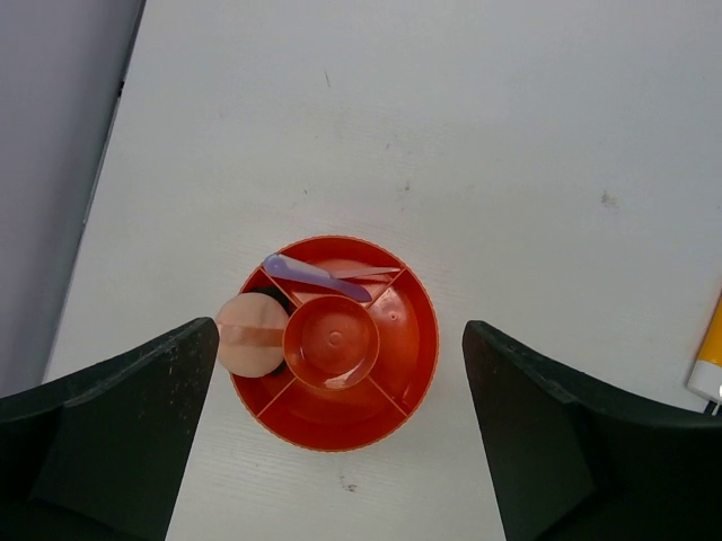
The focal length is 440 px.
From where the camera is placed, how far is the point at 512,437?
0.343ft

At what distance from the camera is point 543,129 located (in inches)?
16.65

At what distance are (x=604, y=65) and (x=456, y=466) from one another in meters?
0.41

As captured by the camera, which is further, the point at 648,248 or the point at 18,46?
the point at 648,248

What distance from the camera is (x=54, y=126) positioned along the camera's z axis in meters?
0.40

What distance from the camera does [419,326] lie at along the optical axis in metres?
0.32

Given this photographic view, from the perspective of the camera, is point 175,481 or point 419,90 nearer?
point 175,481

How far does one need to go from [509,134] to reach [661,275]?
194 mm

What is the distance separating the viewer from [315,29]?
1.418 feet

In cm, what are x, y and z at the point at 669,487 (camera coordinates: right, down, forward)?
(4.0, 2.7, 5.6)

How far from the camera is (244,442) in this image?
15.16 inches

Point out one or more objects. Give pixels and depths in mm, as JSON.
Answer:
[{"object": "orange-white tube", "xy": [709, 355], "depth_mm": 385}, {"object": "purple stick", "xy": [316, 276], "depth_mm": 317}, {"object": "pale pink puff", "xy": [251, 335], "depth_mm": 295}, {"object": "orange divided tub", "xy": [417, 372], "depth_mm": 318}]

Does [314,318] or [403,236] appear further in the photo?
[403,236]

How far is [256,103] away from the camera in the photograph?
422 mm

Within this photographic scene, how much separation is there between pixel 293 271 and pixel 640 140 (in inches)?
14.26

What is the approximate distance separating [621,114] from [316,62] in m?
0.30

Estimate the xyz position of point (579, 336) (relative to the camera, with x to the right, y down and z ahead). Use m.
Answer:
(0.203, 0.054, 0.400)

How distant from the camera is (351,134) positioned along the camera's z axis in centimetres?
42.0
